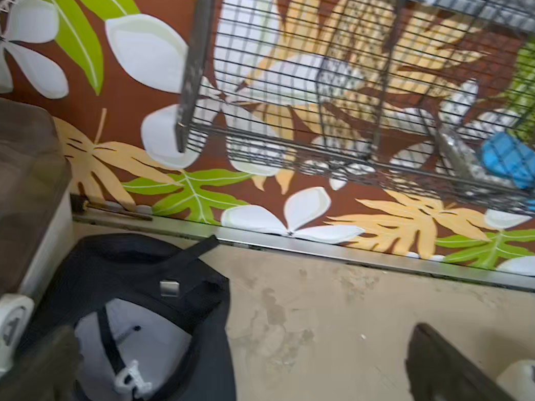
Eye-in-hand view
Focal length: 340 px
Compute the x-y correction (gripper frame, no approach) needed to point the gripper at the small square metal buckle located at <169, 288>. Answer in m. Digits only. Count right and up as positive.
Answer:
[-0.085, -0.211]
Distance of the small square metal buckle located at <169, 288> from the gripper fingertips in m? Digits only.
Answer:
0.313
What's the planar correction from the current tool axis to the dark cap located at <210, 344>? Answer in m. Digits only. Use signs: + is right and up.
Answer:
[-0.038, -0.249]
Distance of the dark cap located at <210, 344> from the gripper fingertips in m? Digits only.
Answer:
0.308
